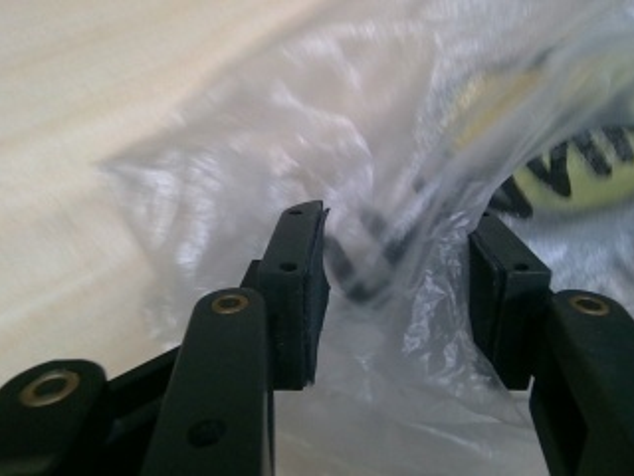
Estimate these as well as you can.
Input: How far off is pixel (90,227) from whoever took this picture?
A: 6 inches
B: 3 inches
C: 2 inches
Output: A
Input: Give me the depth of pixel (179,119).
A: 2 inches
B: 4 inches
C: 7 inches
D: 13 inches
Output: C
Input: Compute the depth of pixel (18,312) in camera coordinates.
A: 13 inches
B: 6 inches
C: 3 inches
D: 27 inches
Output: B
